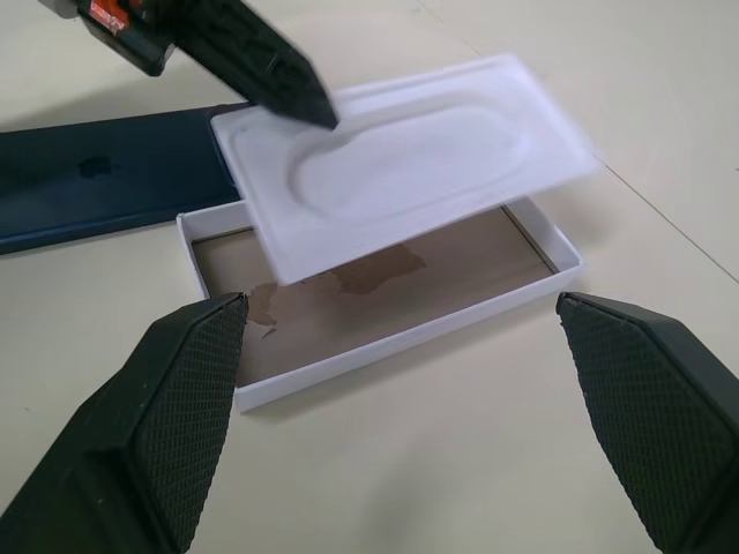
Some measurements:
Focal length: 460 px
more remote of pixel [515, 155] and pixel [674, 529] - pixel [515, 155]
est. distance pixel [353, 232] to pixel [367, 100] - 6.8 centimetres
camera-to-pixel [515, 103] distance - 22.5 centimetres
